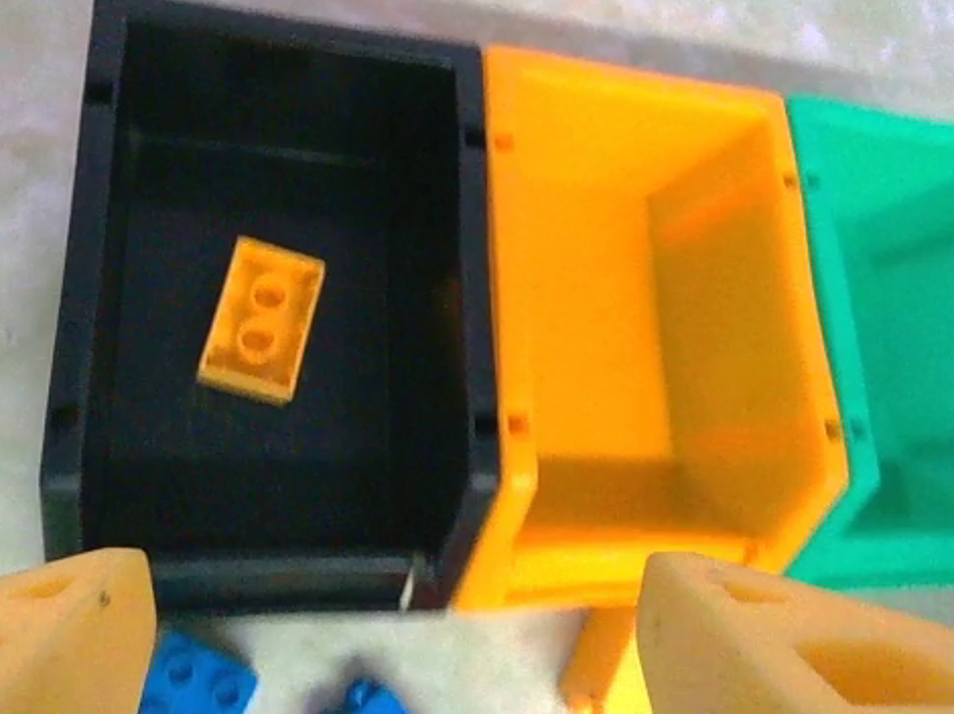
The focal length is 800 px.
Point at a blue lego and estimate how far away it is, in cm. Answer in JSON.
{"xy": [197, 688], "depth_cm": 24.2}
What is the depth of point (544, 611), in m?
0.30
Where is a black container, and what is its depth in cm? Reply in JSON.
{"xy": [319, 140], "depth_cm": 30.5}
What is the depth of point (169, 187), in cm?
29.7
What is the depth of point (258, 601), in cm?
23.9
